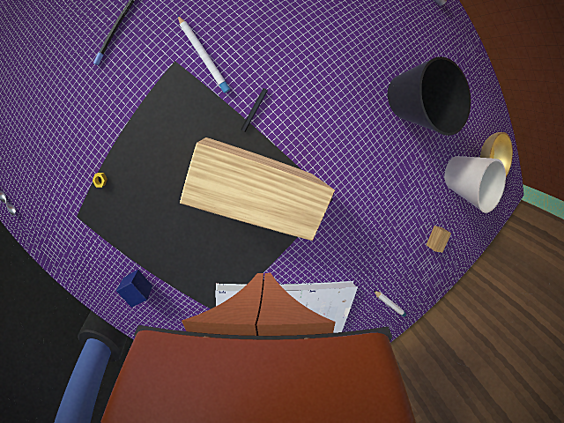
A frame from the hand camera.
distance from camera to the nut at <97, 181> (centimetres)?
24.4 cm.
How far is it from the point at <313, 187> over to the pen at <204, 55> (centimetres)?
18.2 cm.
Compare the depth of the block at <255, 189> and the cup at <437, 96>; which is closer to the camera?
The block.
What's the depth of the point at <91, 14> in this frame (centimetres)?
16.9 cm.
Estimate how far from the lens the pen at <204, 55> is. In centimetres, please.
21.9 cm.
